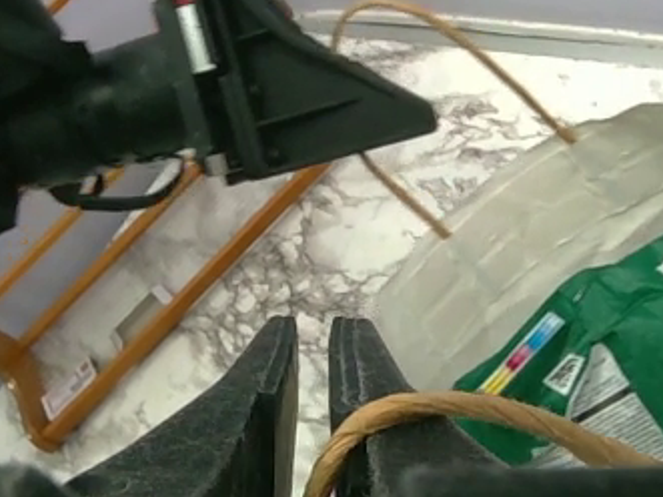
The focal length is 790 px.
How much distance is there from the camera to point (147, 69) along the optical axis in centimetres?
34.9

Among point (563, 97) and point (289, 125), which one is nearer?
point (289, 125)

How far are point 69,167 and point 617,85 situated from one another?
1.600 feet

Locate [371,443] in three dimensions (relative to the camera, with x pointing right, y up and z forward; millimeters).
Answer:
(4, -21, 87)

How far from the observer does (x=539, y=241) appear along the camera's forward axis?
0.354m

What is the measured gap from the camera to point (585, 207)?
0.347 m

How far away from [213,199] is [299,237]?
0.166 meters

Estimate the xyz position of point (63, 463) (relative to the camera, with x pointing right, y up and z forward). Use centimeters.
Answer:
(-27.3, -21.9, 81.1)

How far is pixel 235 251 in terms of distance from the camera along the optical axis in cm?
81.7

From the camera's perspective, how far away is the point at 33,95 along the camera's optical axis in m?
0.362

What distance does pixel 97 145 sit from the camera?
365mm

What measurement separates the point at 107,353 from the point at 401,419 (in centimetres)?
81.3

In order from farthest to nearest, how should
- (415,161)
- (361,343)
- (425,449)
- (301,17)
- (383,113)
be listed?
1. (301,17)
2. (415,161)
3. (383,113)
4. (361,343)
5. (425,449)

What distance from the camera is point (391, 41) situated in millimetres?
899

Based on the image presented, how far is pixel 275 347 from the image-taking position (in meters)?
0.122

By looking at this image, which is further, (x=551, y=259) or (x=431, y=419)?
(x=551, y=259)

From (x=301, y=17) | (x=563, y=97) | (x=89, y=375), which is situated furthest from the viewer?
(x=301, y=17)

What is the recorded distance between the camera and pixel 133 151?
1.209ft

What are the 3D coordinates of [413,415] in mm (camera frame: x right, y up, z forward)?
(10, -20, 94)

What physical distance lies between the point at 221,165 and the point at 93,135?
0.068 m

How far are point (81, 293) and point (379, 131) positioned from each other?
0.687m

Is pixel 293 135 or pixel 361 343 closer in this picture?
pixel 361 343

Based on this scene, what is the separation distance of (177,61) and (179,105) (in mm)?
23
